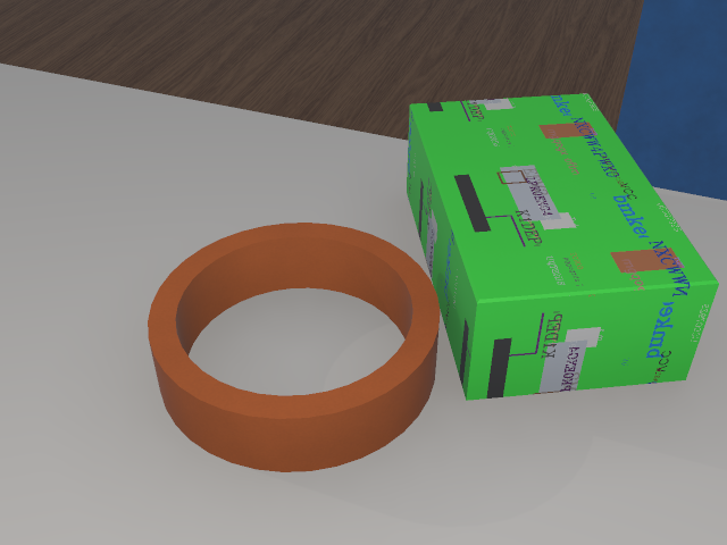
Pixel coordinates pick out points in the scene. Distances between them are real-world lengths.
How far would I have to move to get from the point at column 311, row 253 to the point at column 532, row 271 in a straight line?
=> 0.09 metres
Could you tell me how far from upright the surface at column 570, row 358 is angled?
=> 0°
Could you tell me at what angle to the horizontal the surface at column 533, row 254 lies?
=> 0°
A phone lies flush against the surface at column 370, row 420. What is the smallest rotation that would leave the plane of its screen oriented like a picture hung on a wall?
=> 0°
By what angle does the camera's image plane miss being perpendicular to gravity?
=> 51°
